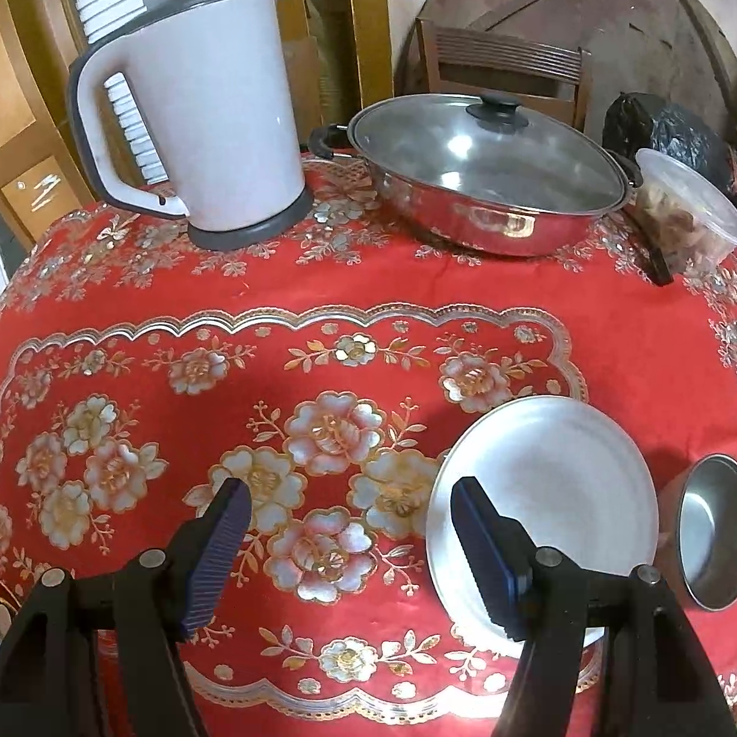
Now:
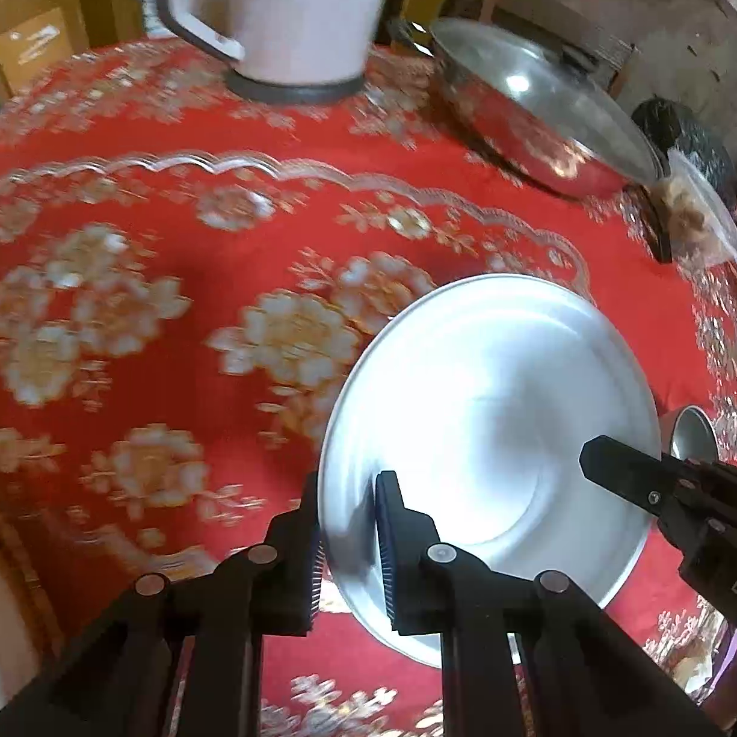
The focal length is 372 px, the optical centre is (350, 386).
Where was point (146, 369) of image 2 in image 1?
[140, 522]
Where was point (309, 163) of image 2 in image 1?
[258, 310]
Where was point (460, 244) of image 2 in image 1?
[410, 358]
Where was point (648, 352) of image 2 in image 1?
[656, 403]
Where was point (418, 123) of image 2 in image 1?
[365, 230]
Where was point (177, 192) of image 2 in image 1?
[152, 360]
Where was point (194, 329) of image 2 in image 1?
[172, 488]
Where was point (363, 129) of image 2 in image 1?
[309, 256]
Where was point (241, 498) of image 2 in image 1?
[218, 626]
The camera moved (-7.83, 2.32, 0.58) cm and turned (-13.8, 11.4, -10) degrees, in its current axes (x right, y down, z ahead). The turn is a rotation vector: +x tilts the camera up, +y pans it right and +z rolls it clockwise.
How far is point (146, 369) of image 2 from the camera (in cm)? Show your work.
Same point in image 1: (140, 522)
Lens distortion: too large to triangulate
Depth ≈ 18.2 cm
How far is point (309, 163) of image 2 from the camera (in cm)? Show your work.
Same point in image 1: (258, 310)
Lens distortion: too large to triangulate
Depth ≈ 23.8 cm
